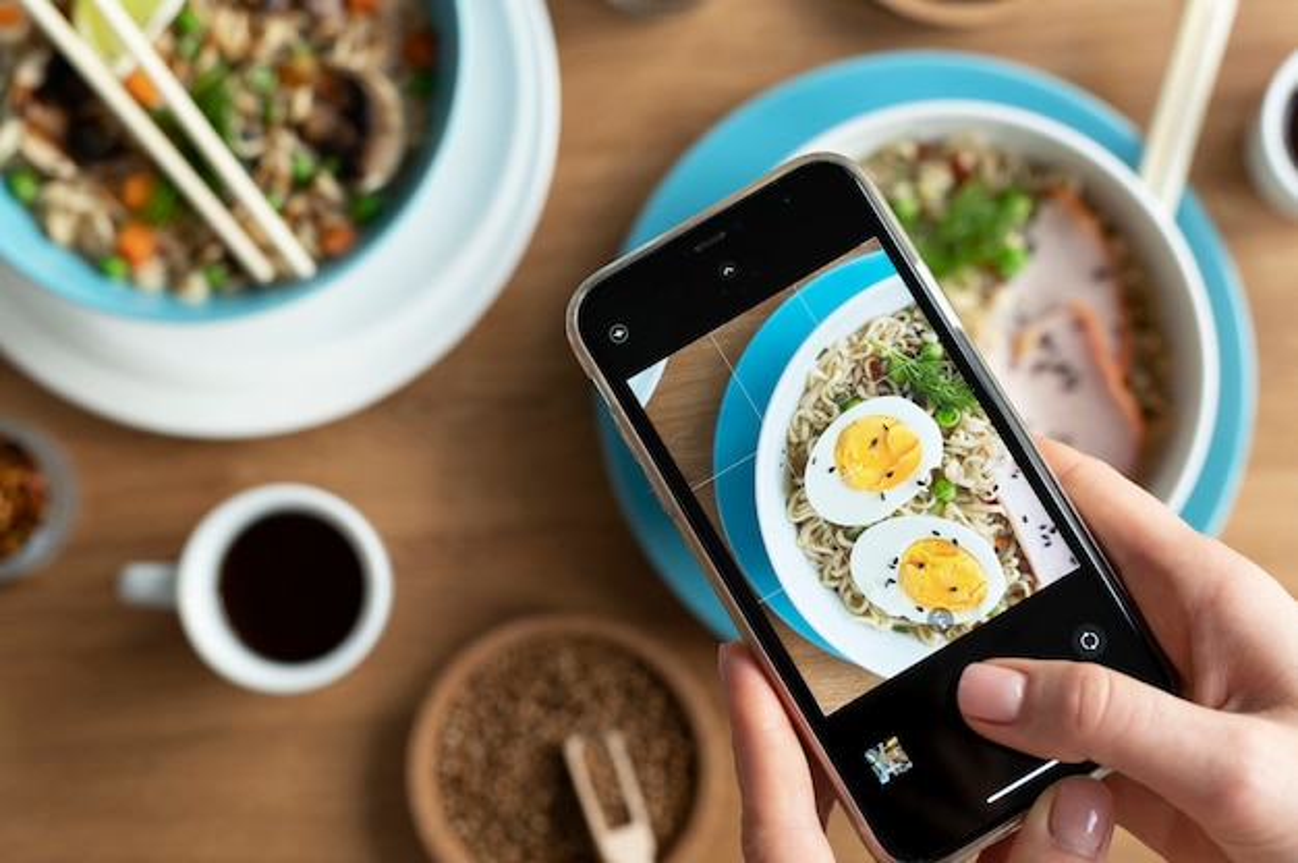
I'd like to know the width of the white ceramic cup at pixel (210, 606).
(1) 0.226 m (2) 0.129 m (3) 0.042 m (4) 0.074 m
4
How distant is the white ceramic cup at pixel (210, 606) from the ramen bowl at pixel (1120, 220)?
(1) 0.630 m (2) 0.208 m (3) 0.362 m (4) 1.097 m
3
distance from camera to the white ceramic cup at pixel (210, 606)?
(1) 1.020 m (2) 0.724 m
2
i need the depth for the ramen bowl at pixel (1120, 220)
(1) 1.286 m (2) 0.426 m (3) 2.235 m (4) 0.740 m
4
